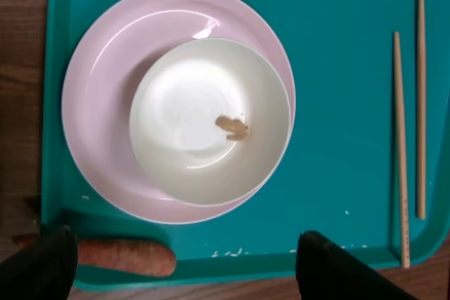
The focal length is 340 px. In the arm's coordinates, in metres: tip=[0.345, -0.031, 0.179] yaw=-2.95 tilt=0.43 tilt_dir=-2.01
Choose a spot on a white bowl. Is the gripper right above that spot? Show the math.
White bowl: pixel (213, 79)
Going straight down, the gripper lands at: (130, 146)
Gap right in the picture ≈ 0.069 m
Gap up in the picture ≈ 0.051 m
Picture right, in the arm's axes = (cos(yaw), sin(yaw)) = (cos(-2.95), sin(-2.95)) = (-0.982, -0.190)
Picture up, in the arm's axes = (-sin(yaw), cos(yaw)) = (0.190, -0.982)
Move = gap right · picture right + gap up · picture up = 0.069 · (-0.982, -0.190) + 0.051 · (0.190, -0.982) = (-0.058, -0.063) m
Goal = tip + move = (0.345, -0.031) + (-0.058, -0.063) = (0.287, -0.094) m
Length of the move = √((-0.058)² + (-0.063)²) = 0.086 m
Lined up (within 0.02 m)? 0.086 ≥ 0.02, so no
